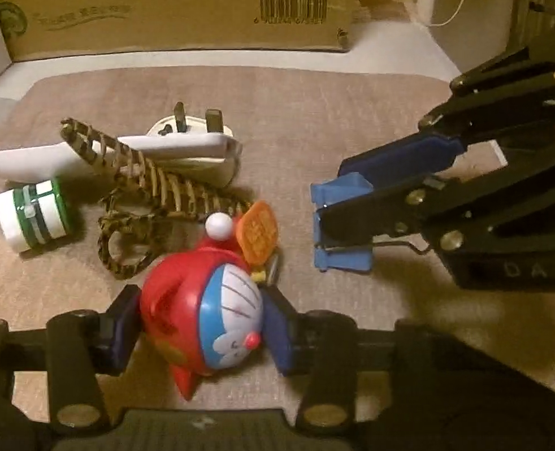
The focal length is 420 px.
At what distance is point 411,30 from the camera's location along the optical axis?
38.0 cm

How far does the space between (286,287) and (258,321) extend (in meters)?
0.049

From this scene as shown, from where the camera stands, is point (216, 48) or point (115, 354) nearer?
point (115, 354)

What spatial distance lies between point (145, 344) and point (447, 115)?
0.505 feet

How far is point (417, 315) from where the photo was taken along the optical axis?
0.179 metres

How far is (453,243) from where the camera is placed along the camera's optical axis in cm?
11.5

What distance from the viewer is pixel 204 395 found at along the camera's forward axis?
150 mm

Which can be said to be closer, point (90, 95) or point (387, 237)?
point (387, 237)

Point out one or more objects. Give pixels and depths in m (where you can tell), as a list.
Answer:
- cartoon cat toy [208, 315]: 0.129 m
- white remote [35, 161]: 0.182 m
- orange sign [258, 230]: 0.162 m
- green-and-white jar [33, 216]: 0.170 m
- white wall plug [197, 131]

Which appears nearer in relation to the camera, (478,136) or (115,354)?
(115,354)

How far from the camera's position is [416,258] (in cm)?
19.9

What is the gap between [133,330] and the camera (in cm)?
12.6

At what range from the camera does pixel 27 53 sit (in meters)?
0.322

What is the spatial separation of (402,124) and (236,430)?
0.249 meters

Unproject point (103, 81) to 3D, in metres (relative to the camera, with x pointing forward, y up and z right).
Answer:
(0.296, 0.113, -0.135)

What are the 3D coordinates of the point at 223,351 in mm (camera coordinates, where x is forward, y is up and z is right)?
(132, -41, -16)

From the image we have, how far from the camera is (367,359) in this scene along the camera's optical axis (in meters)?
0.099

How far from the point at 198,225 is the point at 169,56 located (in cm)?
19.4
